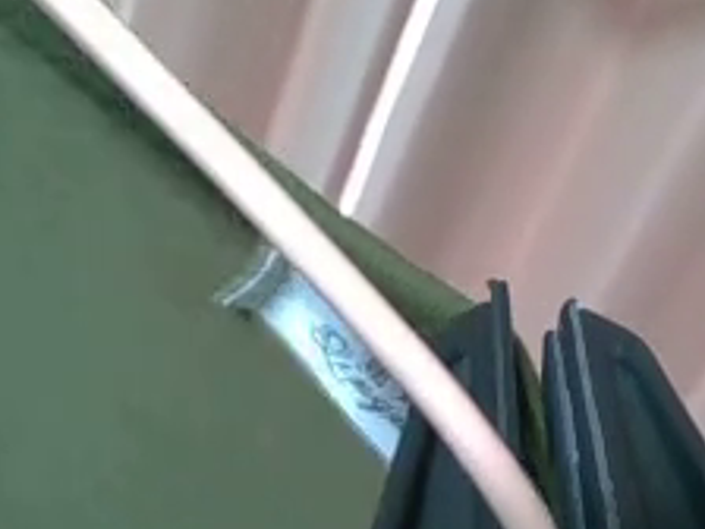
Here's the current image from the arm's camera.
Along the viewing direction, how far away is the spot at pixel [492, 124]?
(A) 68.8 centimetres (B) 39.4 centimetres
A
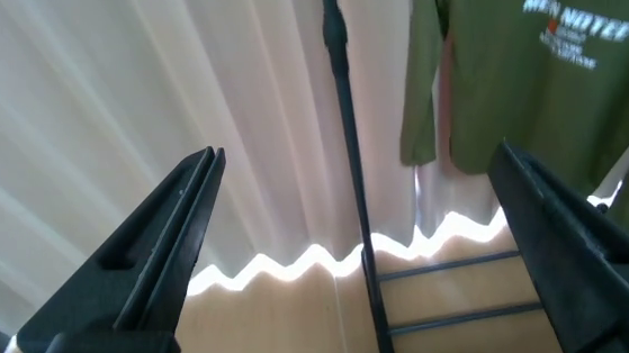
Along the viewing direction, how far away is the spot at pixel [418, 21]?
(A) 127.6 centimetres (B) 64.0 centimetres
B
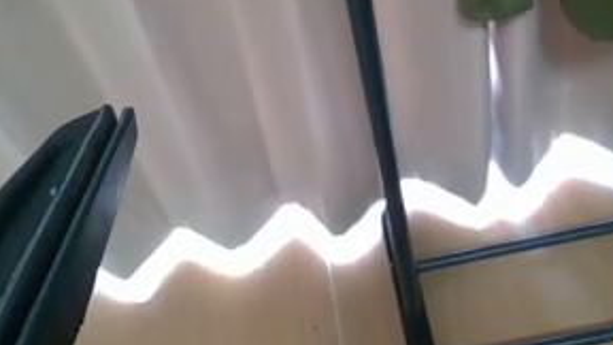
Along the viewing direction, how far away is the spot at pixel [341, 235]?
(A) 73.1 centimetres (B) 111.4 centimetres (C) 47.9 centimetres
B
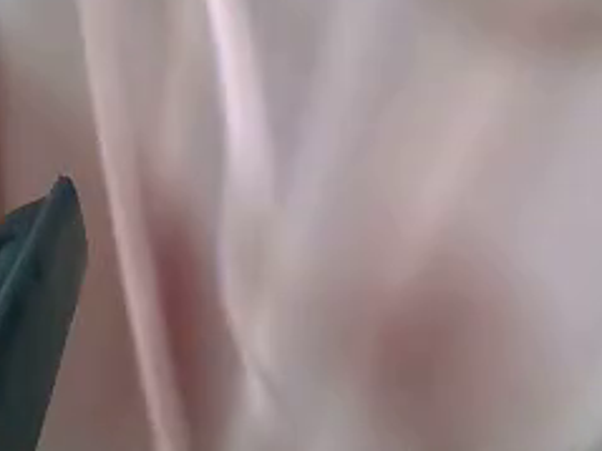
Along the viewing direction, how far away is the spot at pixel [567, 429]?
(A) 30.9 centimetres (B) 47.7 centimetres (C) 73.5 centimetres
C
